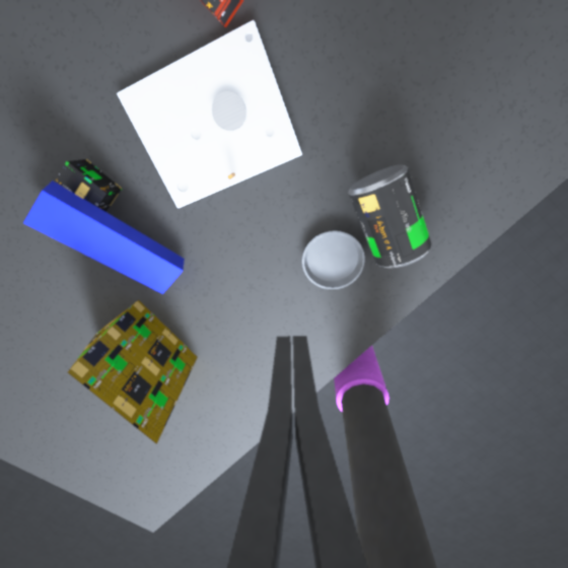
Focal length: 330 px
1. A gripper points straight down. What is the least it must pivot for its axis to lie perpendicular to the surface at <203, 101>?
About 0°.
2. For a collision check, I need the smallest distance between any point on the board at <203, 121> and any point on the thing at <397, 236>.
About 0.07 m.
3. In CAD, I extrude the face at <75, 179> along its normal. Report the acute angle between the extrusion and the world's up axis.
About 0°.
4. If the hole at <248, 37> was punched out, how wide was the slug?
About 0.01 m.
